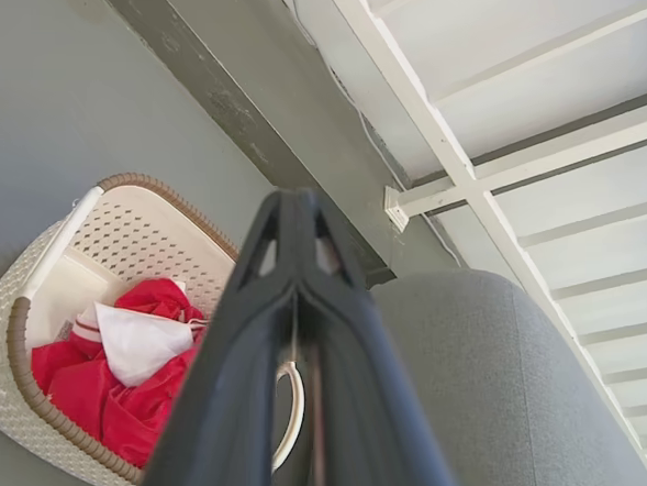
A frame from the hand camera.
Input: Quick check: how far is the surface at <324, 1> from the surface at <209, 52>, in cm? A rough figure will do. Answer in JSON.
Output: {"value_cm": 38}
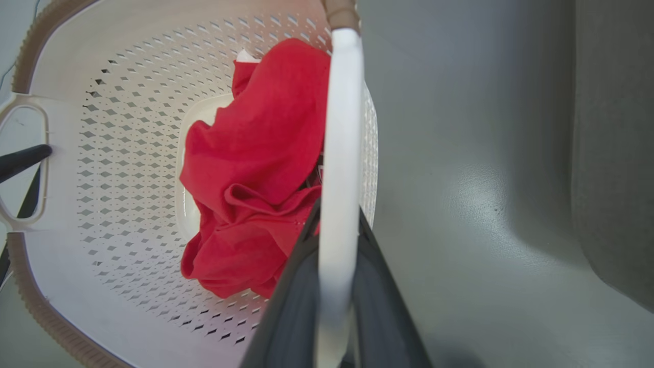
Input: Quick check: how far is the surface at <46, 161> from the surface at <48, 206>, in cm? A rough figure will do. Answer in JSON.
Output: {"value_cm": 4}
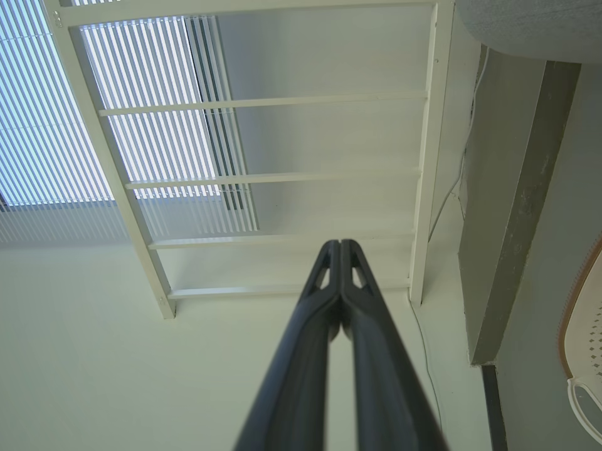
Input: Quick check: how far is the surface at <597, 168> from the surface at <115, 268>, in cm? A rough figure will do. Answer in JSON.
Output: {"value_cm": 148}
